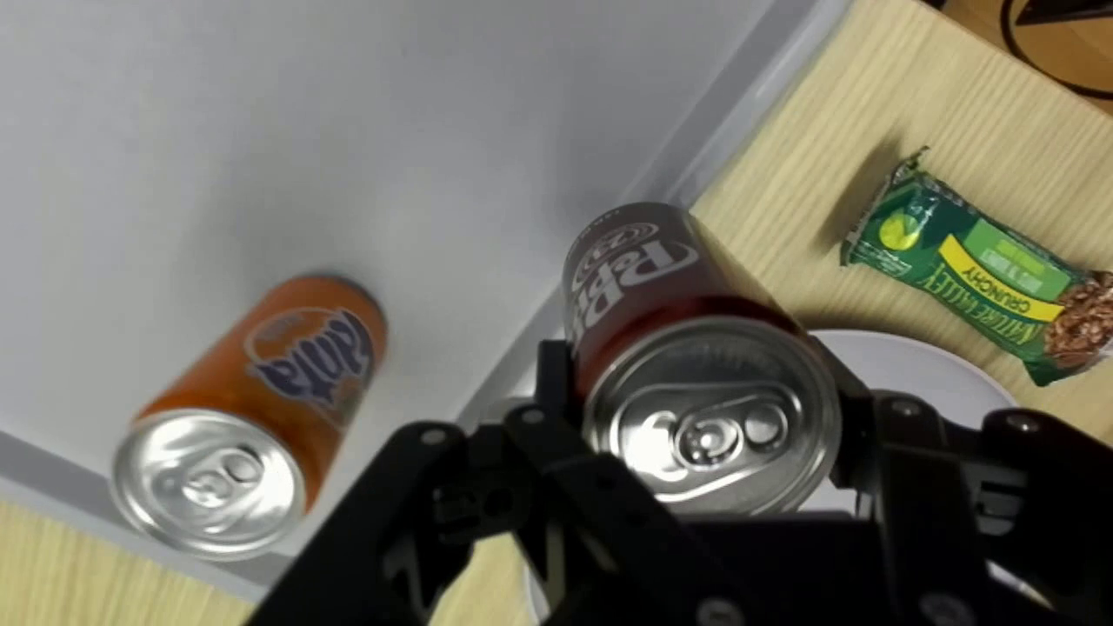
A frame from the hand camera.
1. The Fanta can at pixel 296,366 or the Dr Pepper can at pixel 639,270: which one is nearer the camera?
the Dr Pepper can
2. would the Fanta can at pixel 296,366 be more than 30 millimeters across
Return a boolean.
true
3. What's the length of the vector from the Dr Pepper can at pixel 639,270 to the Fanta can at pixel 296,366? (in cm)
11.6 centimeters
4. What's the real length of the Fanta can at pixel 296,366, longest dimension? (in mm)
114 millimeters
